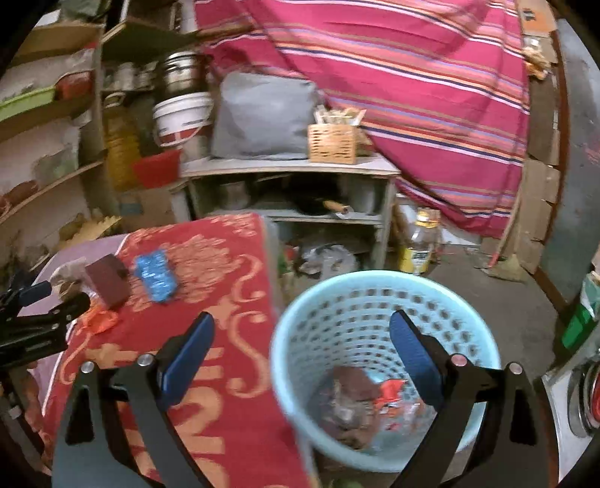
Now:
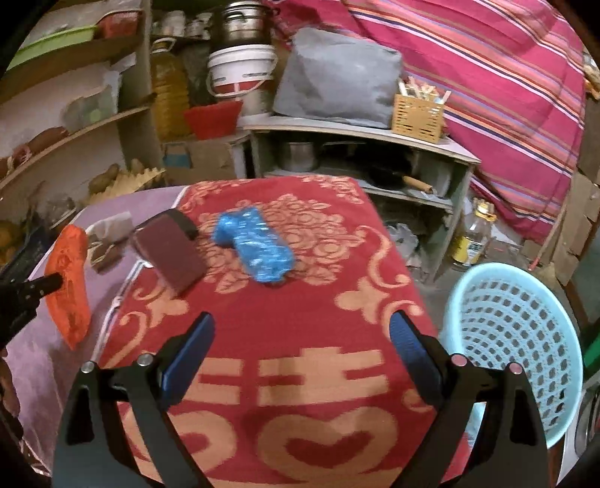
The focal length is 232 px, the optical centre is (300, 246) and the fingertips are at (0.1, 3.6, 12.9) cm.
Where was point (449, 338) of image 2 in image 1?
[274, 341]
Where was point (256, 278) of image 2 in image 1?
[152, 299]
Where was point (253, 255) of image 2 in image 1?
[150, 284]
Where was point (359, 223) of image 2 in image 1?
[240, 252]
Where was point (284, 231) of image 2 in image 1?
[184, 265]
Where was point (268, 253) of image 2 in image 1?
[160, 282]
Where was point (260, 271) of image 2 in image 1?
[153, 295]
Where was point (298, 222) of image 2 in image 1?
[196, 257]
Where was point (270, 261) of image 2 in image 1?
[159, 287]
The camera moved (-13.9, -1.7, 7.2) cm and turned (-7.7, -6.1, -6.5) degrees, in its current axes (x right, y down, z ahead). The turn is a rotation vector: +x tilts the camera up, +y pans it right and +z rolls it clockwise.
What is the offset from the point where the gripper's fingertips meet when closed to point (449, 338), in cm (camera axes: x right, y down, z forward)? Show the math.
Match in image 1: (274, 341)
Lens distortion: too large to triangulate
Depth by eye ~ 15.7 cm
Right of the camera ~ 12.7 cm
Down from the camera ~ 7.9 cm
Offset = (right, down, depth) - fingertips = (12.7, 7.9, 15.7) - (0.1, 3.6, 12.9) = (12.6, 4.3, 2.8) cm
Between the fingers? no
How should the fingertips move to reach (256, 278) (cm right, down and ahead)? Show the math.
Match in image 1: (152, 299)
Lens distortion: too large to triangulate
Depth by eye ~ 22.6 cm
Right of the camera = (x - centre x) * depth / focal length = (256 - 300) * 22.6 / 232 = -4.3 cm
Down from the camera = (y - centre y) * depth / focal length = (278 - 246) * 22.6 / 232 = 3.1 cm
Offset = (right, down, depth) - fingertips = (-4.3, 3.1, 22.6) - (0.1, 3.6, 12.9) = (-4.4, -0.5, 9.7) cm
Between the fingers? no
